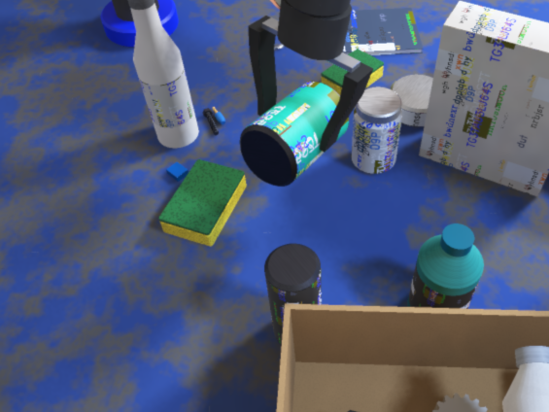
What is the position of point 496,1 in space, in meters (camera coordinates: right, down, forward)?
(0.404, -0.373, 1.006)

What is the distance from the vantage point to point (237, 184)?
0.733 m

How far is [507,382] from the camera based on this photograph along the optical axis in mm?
573

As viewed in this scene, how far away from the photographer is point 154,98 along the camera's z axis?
2.473ft

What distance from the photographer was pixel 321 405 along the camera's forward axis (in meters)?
0.574

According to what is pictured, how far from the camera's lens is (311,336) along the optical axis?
1.820 feet

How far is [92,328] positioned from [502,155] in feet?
1.762

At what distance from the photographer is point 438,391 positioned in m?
0.573

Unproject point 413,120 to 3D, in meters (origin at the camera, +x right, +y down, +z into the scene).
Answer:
(0.201, -0.123, 0.805)

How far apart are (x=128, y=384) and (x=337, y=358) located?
0.727 feet

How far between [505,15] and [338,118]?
0.817ft

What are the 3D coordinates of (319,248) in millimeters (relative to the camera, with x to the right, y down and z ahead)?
(56, 52, 697)

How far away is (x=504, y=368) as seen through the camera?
1.908 feet

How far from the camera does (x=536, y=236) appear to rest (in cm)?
68.5

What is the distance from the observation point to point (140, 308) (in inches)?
26.11
